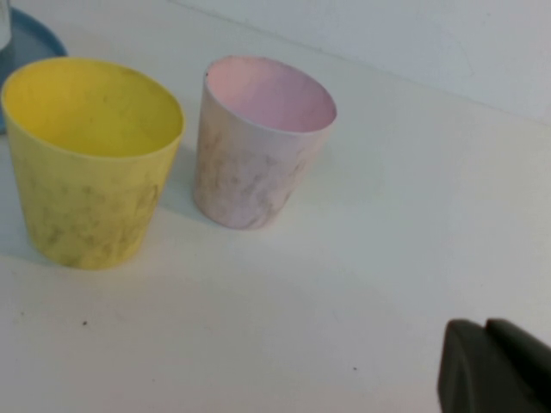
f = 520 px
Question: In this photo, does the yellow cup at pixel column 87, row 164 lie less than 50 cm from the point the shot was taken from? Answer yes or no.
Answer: Yes

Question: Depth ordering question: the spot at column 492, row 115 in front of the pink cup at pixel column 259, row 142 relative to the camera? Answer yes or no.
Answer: No

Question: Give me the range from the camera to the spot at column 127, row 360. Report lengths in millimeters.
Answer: That's 288 mm.

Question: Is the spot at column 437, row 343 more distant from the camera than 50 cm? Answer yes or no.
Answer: No

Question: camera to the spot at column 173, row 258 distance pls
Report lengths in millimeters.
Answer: Its depth is about 349 mm.

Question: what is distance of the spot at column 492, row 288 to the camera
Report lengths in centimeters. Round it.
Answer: Its depth is about 43 cm.

